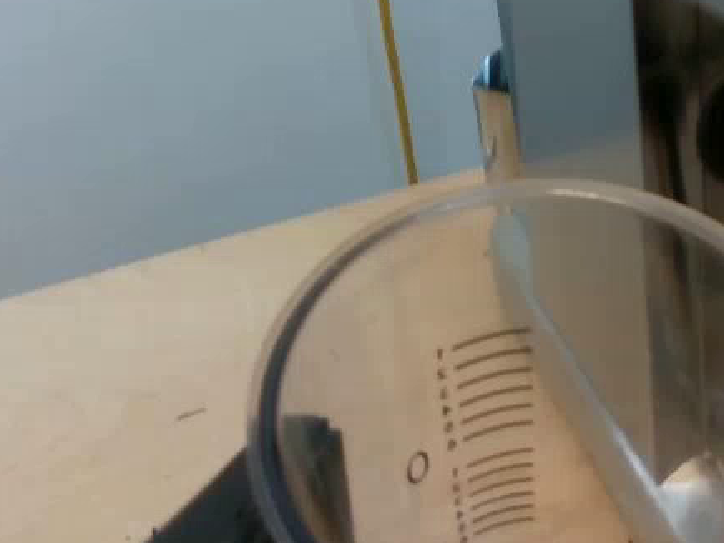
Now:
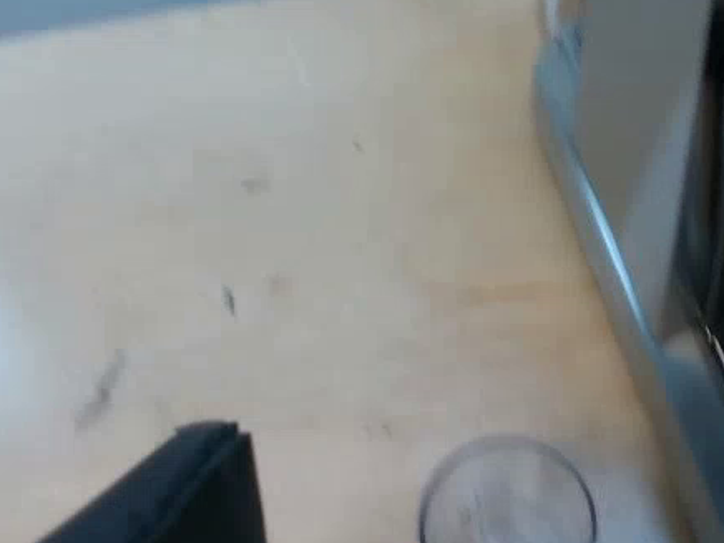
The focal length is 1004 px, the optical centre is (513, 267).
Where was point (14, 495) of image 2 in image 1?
out of view
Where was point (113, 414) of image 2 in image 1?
out of view
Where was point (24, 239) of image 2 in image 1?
out of view
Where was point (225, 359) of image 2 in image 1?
out of view
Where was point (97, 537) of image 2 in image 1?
on the gripper
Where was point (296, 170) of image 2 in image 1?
[240, 395]
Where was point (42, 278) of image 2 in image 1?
out of view
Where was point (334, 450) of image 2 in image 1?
out of view
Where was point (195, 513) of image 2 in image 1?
on the gripper
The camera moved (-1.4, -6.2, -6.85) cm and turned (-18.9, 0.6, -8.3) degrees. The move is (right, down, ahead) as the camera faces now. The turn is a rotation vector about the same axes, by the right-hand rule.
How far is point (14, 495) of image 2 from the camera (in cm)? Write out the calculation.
Same point in image 1: out of view, so can't triangulate
Depth ~ 42.0 cm
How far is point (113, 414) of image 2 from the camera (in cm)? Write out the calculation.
Same point in image 1: out of view, so can't triangulate
Depth ~ 44.1 cm
